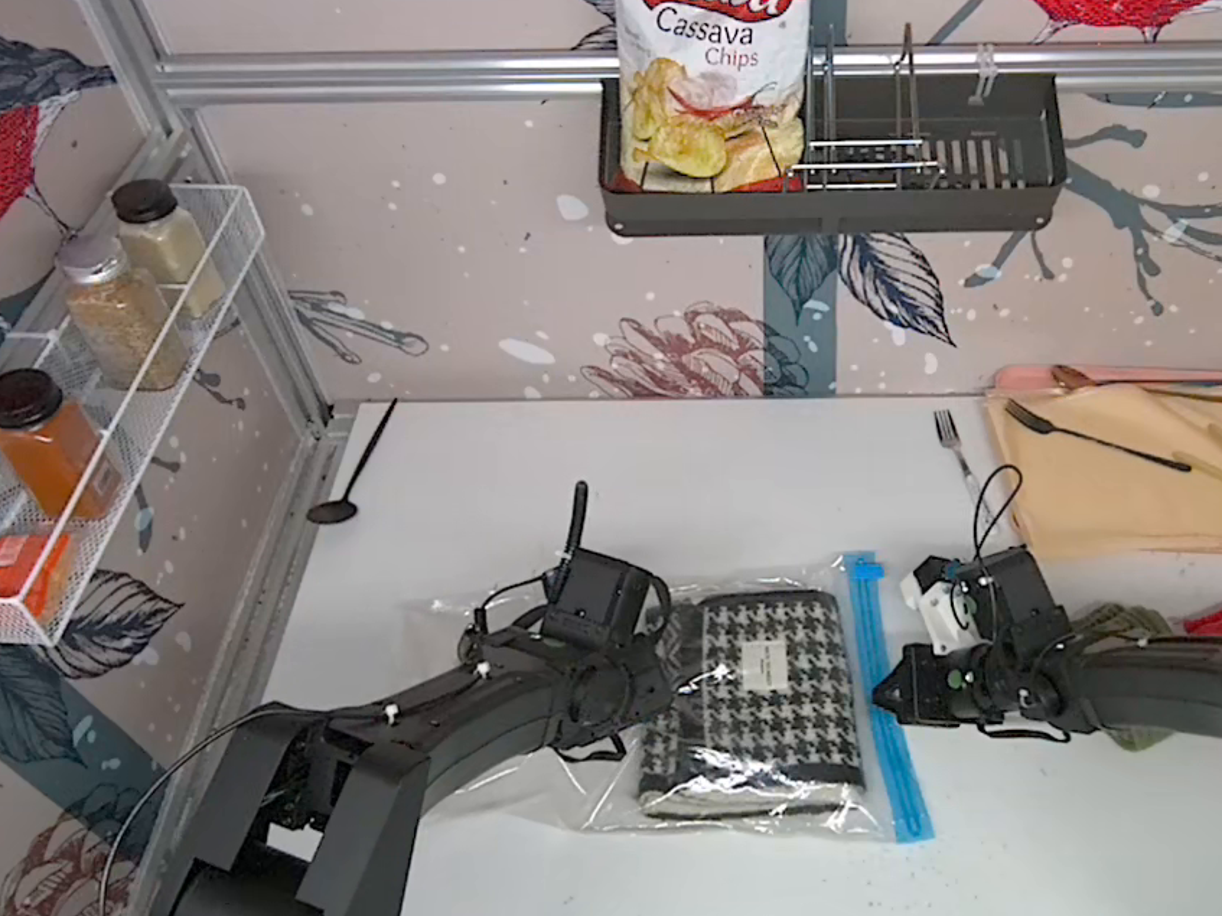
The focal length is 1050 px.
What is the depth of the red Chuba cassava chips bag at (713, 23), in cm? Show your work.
Actual size: about 15.1 cm
Opposite edges: (618, 23), (808, 23)
Size in the image = 808 - 618 = 190 px
Depth = focal length * actual size / size in the image = 1050 * 15.1 / 190 = 83.4 cm
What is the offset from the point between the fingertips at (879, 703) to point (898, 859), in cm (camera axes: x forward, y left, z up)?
-10.1, -0.4, -11.1
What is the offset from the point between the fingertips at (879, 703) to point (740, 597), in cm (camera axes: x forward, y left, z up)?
3.6, 13.1, 9.5
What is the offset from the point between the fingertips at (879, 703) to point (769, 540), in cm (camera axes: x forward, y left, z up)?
10.9, 10.2, 14.8
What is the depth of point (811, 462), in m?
1.198
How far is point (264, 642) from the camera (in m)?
1.061
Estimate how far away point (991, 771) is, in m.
0.929
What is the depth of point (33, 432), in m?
0.670
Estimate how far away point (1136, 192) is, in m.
1.110
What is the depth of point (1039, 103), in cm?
95.3
